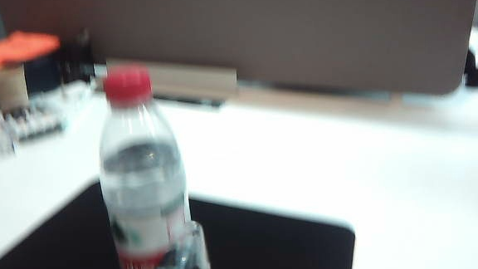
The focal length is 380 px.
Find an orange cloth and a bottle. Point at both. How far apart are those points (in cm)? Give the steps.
Orange cloth: at (21, 46), depth ≈ 91.5 cm
Bottle: at (143, 182), depth ≈ 26.2 cm
Gap across the image ≈ 46.3 cm
Depth gap = 91.5 - 26.2 = 65.3 cm
Straight-line distance = √(gap across the image² + depth gap²) = √(46.3² + 65.3²) = 80.0 cm
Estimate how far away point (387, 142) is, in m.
0.602
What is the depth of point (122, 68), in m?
0.952
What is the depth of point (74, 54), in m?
0.958
